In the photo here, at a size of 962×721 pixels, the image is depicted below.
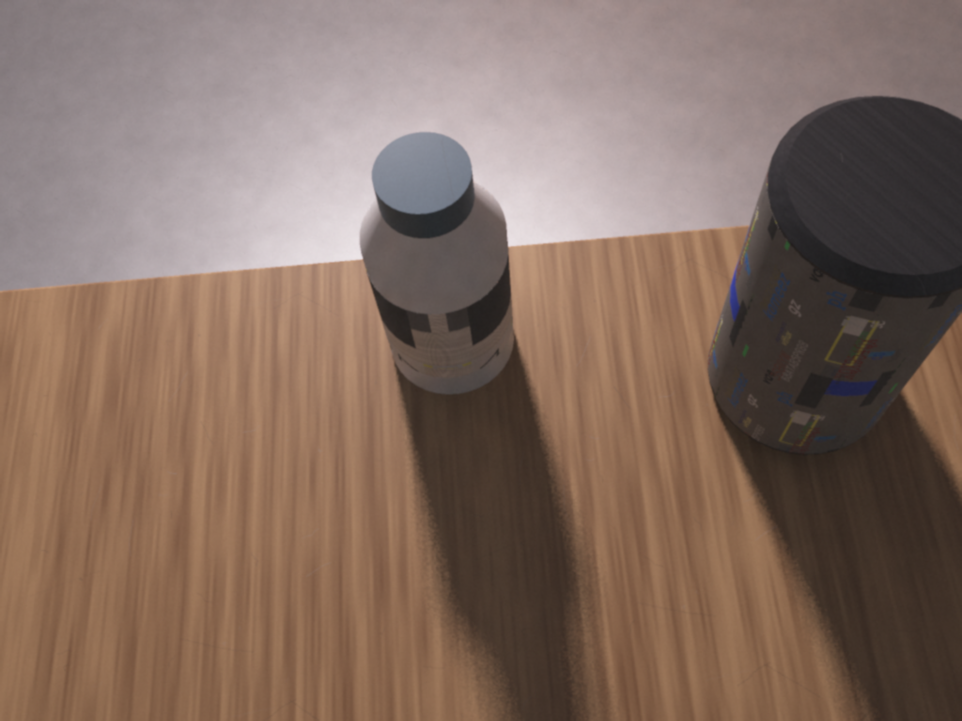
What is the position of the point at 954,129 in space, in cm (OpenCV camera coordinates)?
(13.0, -6.3, 27.3)

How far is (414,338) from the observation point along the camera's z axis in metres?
0.34

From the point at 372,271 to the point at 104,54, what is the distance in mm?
1597

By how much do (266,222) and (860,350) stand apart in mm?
1343

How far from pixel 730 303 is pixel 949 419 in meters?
0.10

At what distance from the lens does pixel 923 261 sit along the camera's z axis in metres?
0.26

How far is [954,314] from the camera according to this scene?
27.6 centimetres

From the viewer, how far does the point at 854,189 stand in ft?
0.87

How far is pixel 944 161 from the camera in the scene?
269 millimetres

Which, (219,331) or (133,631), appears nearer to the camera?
(133,631)

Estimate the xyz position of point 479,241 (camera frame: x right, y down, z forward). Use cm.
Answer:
(0.0, -3.7, 31.1)

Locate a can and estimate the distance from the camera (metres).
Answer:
(842, 273), 0.258 metres

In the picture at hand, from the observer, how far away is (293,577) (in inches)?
13.90

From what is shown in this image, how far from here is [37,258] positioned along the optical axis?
1531mm

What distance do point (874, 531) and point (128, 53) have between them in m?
1.66

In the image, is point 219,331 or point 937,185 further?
point 219,331

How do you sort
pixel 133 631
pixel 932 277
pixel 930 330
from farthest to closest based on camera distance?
pixel 133 631 > pixel 930 330 > pixel 932 277

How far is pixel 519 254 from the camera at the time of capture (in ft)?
1.33
